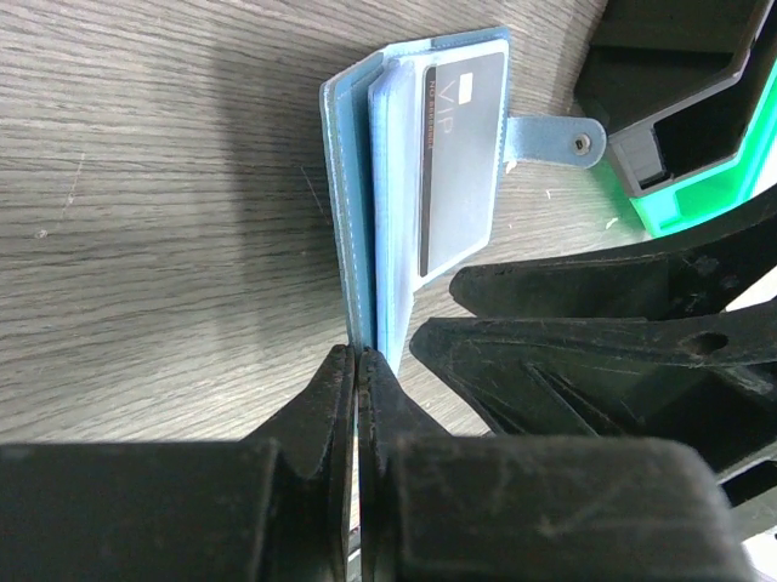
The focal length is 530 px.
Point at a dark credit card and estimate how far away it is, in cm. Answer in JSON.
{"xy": [463, 85], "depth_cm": 19.8}
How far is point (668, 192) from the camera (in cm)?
39.7
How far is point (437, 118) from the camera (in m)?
0.192
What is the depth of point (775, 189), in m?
0.162
